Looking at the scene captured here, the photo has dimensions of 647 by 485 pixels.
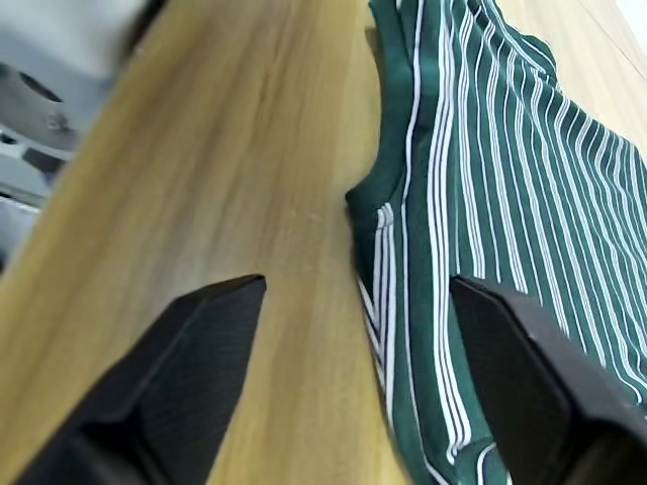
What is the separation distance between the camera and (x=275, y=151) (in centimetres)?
16.6

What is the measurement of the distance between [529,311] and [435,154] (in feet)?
0.526

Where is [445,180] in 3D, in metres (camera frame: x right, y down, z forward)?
(0.074, -0.051, 0.202)

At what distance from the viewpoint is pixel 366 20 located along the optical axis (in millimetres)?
225

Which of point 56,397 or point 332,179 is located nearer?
point 56,397

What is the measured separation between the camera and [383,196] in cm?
18.2

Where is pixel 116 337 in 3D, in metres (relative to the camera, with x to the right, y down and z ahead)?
(-0.076, 0.028, 0.109)

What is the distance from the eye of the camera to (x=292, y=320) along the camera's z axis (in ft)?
0.468

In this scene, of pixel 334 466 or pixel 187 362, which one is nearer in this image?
pixel 187 362

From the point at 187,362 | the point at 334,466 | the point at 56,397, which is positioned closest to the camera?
the point at 187,362

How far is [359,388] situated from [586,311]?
0.679 feet

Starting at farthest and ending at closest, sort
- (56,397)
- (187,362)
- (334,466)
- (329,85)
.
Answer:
(329,85) → (334,466) → (56,397) → (187,362)

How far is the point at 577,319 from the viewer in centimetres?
23.0

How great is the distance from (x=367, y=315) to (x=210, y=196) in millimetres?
97

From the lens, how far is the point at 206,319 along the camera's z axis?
0.067m

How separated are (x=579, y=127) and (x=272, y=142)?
1.125 ft

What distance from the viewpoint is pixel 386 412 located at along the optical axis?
0.147 meters

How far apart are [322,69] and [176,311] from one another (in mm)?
189

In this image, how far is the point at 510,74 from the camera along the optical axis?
293 millimetres

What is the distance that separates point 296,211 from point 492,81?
0.785ft

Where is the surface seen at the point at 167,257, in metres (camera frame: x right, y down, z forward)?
(-0.068, -0.001, 0.127)

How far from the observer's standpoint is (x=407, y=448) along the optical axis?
0.474 feet

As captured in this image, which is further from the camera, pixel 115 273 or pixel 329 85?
pixel 329 85
